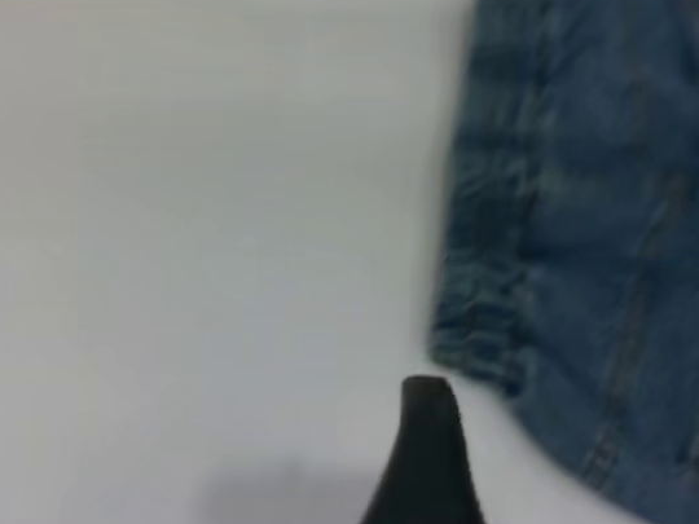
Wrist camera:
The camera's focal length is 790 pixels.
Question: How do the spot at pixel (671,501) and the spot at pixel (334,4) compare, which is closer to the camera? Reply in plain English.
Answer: The spot at pixel (671,501) is closer.

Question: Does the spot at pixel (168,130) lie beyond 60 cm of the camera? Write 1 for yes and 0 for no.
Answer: 0

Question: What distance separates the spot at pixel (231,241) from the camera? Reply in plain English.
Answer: 42.5 cm from the camera.

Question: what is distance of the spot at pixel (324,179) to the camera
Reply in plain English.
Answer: It's about 44.0 cm away.

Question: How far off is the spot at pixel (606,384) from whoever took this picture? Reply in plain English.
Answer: The camera is 39.7 cm from the spot at pixel (606,384).

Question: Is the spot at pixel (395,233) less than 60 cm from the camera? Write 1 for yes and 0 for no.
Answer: 1

